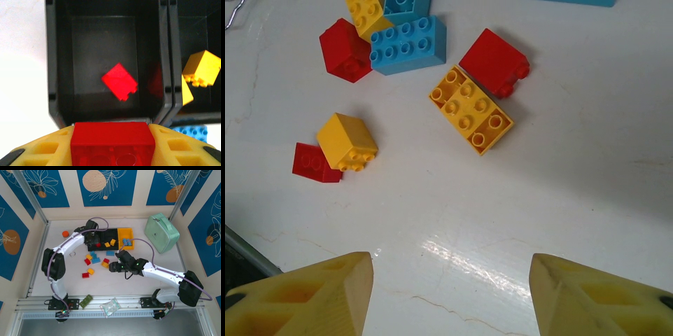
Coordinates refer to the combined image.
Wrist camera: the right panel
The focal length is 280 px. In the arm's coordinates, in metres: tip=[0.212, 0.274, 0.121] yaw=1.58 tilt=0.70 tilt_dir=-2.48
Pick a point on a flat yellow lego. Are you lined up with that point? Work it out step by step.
Flat yellow lego: at (471, 119)
Where the gripper would land if it went straight down: (521, 226)
Error right in the image ≈ -0.028 m
Error up in the image ≈ 0.073 m
Image right, in the arm's axes = (cos(yaw), sin(yaw)) = (cos(1.58), sin(1.58)) = (-0.009, 1.000)
Image up, in the arm's axes = (-sin(yaw), cos(yaw)) = (-1.000, -0.009)
Move = error right × image right + error up × image up = -0.028 × (-0.009, 1.000) + 0.073 × (-1.000, -0.009) = (-0.073, -0.029) m
Target = tip + move = (0.212, 0.274) + (-0.073, -0.029) = (0.139, 0.245) m
Distance to move = √((-0.073)² + (-0.029)²) = 0.079 m
Lined up (within 0.02 m)? 0.079 ≥ 0.02, so no
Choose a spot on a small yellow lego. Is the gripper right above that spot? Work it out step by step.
Small yellow lego: at (347, 142)
Where the gripper would land if it went straight down: (521, 226)
Error right in the image ≈ -0.133 m
Error up in the image ≈ 0.063 m
Image right, in the arm's axes = (cos(yaw), sin(yaw)) = (cos(1.58), sin(1.58)) = (-0.009, 1.000)
Image up, in the arm's axes = (-sin(yaw), cos(yaw)) = (-1.000, -0.009)
Move = error right × image right + error up × image up = -0.133 × (-0.009, 1.000) + 0.063 × (-1.000, -0.009) = (-0.062, -0.134) m
Target = tip + move = (0.212, 0.274) + (-0.062, -0.134) = (0.150, 0.140) m
Distance to move = √((-0.062)² + (-0.134)²) = 0.148 m
Lined up (within 0.02 m)? 0.148 ≥ 0.02, so no
